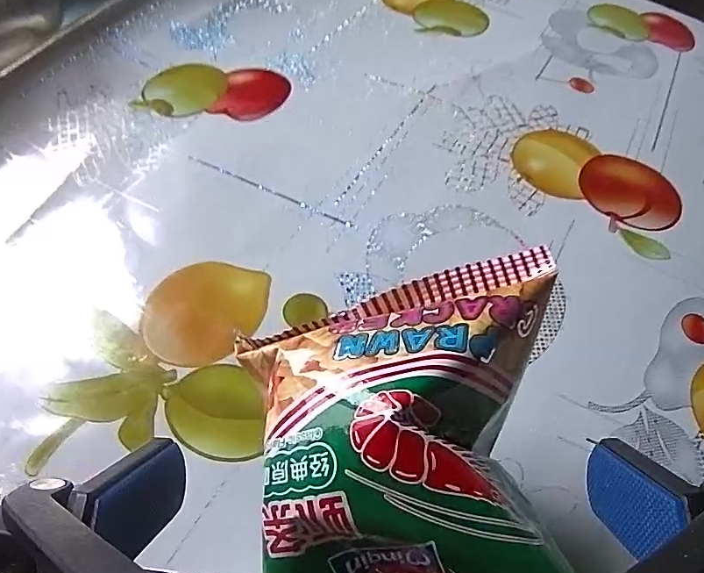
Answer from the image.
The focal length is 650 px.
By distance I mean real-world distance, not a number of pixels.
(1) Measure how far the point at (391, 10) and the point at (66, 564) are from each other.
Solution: 0.455 m.
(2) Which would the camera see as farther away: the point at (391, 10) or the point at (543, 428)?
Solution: The point at (391, 10).
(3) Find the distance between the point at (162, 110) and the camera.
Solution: 0.372 m.
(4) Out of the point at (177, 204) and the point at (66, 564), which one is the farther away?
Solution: The point at (177, 204).
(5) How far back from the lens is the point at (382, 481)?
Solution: 0.161 m.
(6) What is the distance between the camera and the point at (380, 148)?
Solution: 0.354 m.
